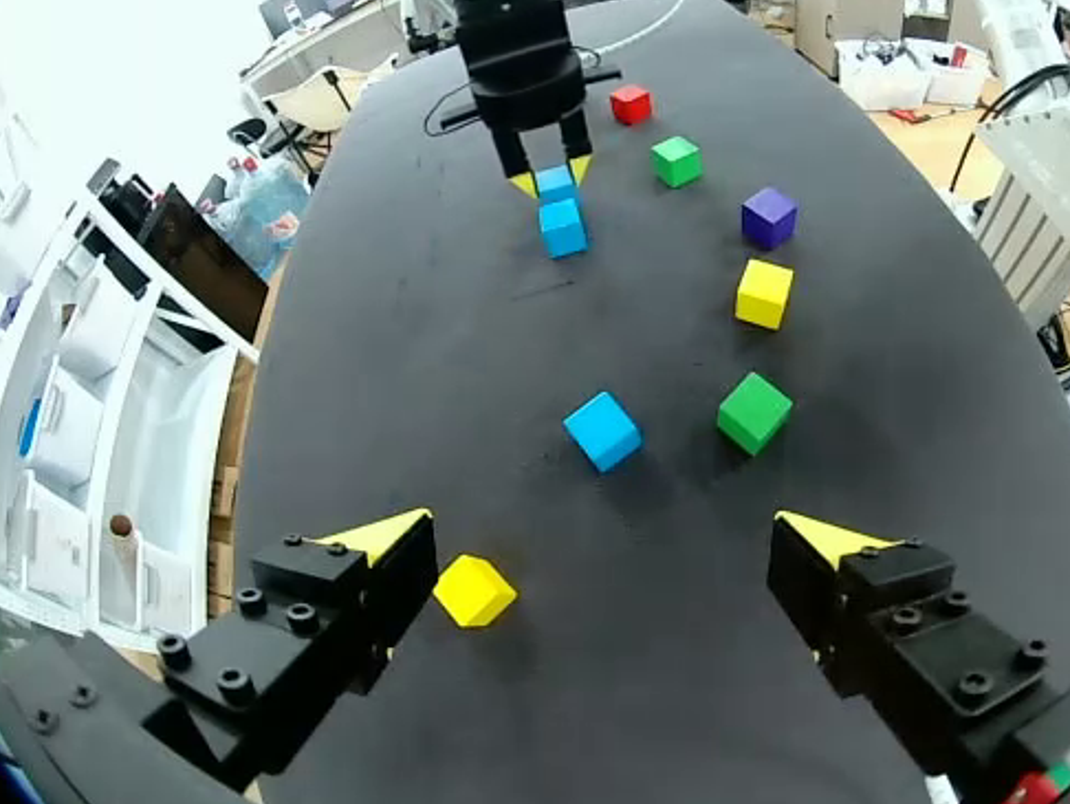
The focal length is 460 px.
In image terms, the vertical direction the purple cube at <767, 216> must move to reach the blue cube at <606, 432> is down.
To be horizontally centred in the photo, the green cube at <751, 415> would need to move left.
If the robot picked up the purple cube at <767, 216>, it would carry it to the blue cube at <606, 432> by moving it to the left in the frame.
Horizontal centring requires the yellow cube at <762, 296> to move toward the left.
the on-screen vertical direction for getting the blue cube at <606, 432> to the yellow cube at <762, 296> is up
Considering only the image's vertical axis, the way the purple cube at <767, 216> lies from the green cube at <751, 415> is up.
